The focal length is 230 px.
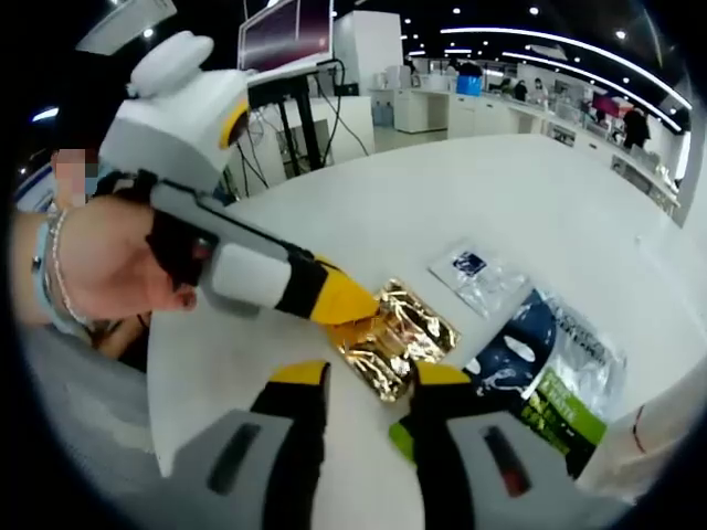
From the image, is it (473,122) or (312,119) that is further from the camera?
(473,122)

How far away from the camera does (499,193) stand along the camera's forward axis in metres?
0.26

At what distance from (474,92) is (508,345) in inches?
120.25

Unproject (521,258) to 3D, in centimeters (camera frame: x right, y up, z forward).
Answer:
(13.8, 0.0, 17.3)

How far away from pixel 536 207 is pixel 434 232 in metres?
0.16

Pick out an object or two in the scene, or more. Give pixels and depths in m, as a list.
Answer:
- dark face-mask packet (552, 352): 0.104 m
- white desk (552, 199): 0.247 m

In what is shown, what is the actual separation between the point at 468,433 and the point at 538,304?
0.13 metres

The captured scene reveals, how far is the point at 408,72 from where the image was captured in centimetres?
277.3

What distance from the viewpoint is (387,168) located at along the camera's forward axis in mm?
329

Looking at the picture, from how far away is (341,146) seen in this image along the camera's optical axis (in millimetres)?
1762

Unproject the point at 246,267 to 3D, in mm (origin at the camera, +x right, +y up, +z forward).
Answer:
(-45, -3, 79)

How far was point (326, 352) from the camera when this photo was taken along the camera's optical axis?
13.4cm

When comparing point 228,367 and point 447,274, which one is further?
point 447,274

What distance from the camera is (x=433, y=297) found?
157mm

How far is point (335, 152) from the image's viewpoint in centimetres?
177.0

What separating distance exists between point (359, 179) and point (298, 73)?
0.724 ft

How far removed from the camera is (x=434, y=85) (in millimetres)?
2415

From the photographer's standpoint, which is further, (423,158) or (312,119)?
(312,119)
